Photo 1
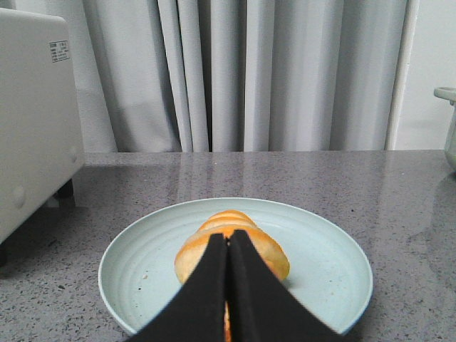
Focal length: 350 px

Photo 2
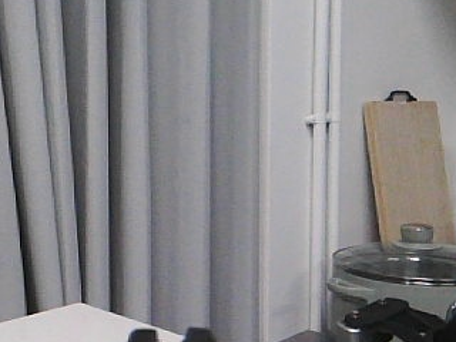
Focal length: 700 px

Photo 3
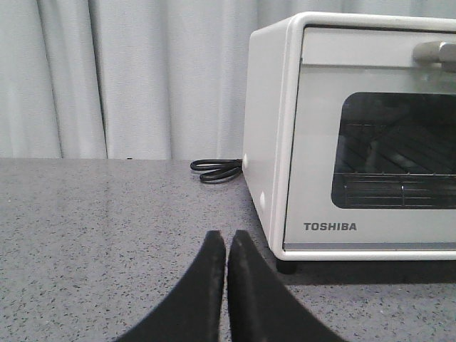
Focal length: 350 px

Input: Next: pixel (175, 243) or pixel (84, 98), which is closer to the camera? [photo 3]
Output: Going with pixel (175, 243).
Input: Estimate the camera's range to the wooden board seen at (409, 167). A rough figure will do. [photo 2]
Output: 136 cm, roughly.
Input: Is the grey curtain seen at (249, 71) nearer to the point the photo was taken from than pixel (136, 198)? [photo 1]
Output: no
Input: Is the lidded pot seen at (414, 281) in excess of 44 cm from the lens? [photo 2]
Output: yes
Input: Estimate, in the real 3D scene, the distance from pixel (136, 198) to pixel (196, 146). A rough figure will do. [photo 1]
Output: The distance is about 22 cm.
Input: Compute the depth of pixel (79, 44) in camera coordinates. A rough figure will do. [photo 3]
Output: I'd estimate 56 cm.
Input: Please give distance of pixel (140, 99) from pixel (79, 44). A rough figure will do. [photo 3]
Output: Close to 12 cm.
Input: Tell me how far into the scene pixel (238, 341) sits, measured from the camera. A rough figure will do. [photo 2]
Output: Estimated at 99 cm.
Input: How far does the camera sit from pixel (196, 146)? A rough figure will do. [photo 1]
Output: 63 cm from the camera.
